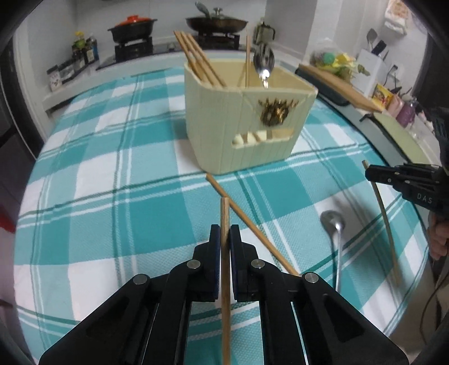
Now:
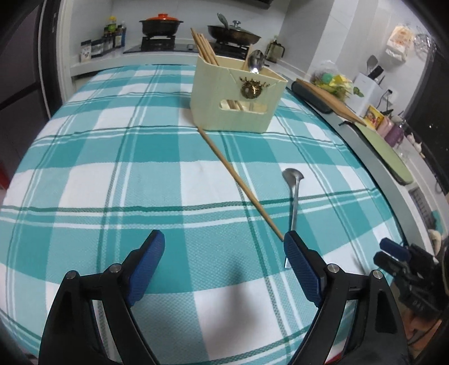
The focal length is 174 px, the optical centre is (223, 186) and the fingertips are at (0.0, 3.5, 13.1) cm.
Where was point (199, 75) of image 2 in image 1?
[196, 102]
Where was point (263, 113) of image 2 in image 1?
[288, 138]
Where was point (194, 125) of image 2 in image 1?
[199, 168]
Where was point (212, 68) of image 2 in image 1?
[216, 94]
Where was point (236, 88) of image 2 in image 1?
[254, 116]
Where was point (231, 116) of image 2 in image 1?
[248, 152]
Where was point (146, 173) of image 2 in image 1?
[159, 268]
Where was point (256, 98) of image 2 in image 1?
[281, 123]
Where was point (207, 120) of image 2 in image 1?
[218, 163]
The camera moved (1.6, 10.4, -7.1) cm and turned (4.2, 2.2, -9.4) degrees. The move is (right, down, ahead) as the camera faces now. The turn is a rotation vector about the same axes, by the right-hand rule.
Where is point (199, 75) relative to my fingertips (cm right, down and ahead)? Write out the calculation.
In image 1: (196, 102)
Lens distortion: too large to triangulate
Depth ~ 26.2 cm
Right of the camera ~ -4.2 cm
Down from the camera ~ -19.6 cm
Offset = (right, down, depth) - fingertips = (-4.2, -19.6, 26.2) - (0.0, 3.5, 13.1) = (-4.2, -23.1, 13.1) cm
Between the fingers? no
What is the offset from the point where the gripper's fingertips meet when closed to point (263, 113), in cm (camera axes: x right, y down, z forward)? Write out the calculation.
In image 1: (288, 138)
Lens distortion: too large to triangulate
Depth ~ 30.8 cm
Right of the camera ~ 7.8 cm
Down from the camera ~ -14.0 cm
Offset = (right, down, depth) - fingertips = (7.8, -14.0, 30.8) - (0.0, 3.5, 13.1) = (7.8, -17.5, 17.7) cm
Between the fingers? no
